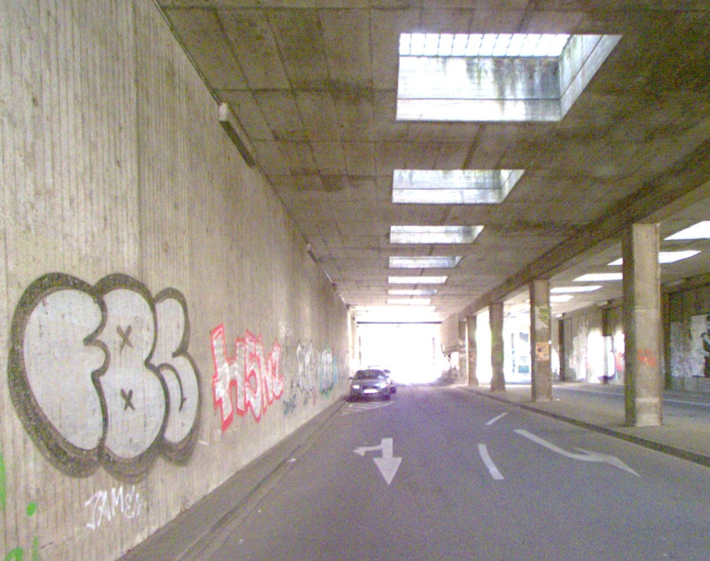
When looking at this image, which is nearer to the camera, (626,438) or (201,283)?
(201,283)

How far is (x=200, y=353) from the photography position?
6.14m

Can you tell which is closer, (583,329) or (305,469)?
(305,469)

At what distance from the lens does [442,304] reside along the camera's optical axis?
97.9 feet

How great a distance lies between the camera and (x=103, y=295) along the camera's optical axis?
4.15 m

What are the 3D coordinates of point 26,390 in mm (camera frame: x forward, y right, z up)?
(3190, -1938, -667)

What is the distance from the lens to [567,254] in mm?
14129

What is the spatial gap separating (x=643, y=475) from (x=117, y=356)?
6.67m

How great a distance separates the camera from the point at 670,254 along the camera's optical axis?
640 inches

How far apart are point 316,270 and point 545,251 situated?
22.9 feet

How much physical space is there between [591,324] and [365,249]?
77.9 feet

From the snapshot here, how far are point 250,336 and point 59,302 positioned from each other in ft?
15.8

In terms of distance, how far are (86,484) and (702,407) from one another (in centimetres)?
1844

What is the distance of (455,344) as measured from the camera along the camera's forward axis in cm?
3720

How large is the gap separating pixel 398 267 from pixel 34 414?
1606cm

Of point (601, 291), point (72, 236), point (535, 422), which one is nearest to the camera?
point (72, 236)

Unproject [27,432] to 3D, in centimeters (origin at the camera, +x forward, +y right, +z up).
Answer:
(315, -193, -91)

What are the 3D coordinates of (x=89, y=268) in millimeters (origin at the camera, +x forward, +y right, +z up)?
(4039, -1912, 60)

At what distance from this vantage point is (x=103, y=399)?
13.2 feet

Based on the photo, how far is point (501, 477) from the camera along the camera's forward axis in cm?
707

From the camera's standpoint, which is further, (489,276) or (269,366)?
(489,276)

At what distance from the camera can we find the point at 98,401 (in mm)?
3950

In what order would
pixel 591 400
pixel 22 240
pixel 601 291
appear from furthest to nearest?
1. pixel 601 291
2. pixel 591 400
3. pixel 22 240
